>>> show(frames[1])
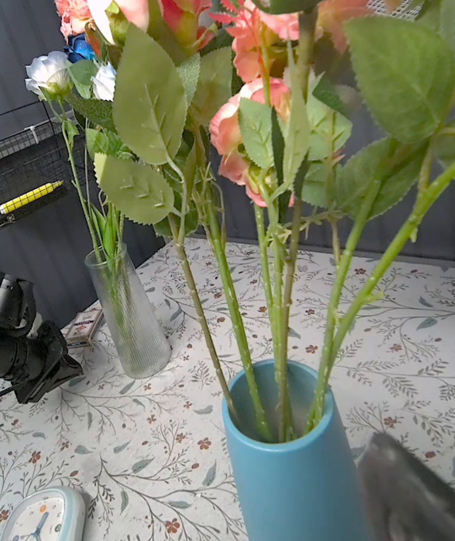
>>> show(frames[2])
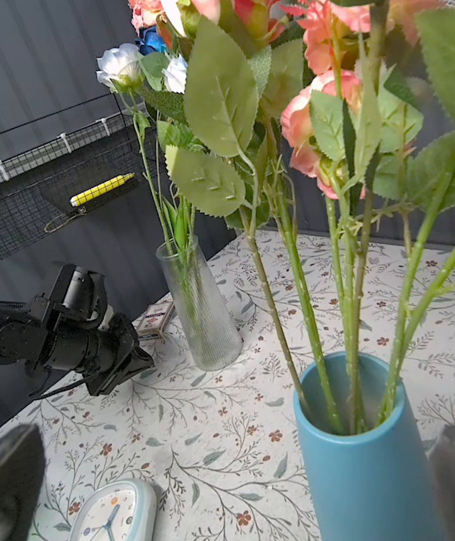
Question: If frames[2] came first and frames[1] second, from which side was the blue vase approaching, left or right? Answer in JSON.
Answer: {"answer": "right"}

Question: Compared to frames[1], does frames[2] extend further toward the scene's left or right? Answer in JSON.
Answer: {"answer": "left"}

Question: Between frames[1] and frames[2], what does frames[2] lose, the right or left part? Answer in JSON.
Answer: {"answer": "right"}

